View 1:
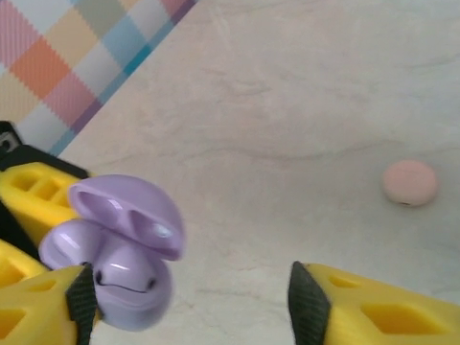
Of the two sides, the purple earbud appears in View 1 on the left.
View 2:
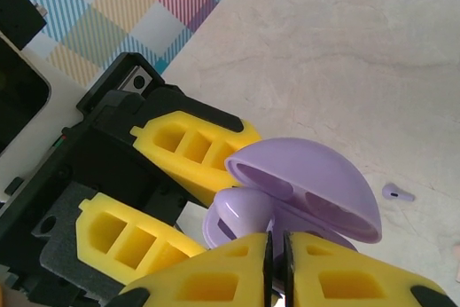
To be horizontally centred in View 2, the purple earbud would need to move left.
